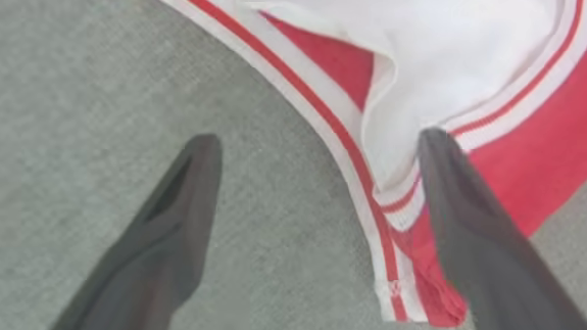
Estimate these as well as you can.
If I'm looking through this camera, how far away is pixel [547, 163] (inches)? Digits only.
6.6
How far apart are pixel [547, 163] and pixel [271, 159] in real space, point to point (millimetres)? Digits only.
97
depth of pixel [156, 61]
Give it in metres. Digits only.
0.164
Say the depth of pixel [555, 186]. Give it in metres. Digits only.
0.172
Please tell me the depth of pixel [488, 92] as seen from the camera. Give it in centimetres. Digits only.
14.9
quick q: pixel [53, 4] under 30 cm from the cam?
yep
